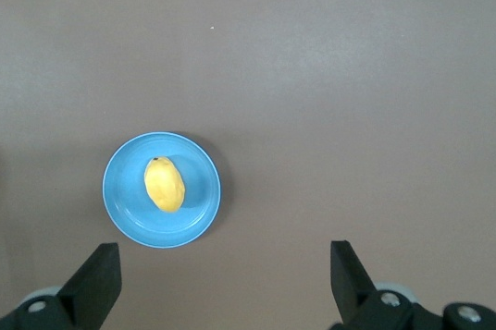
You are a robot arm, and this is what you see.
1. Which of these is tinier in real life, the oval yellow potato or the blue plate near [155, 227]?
the oval yellow potato
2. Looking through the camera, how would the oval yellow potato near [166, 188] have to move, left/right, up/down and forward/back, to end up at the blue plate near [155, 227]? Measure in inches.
left 1.3 inches, down 3.2 inches, forward 2.5 inches
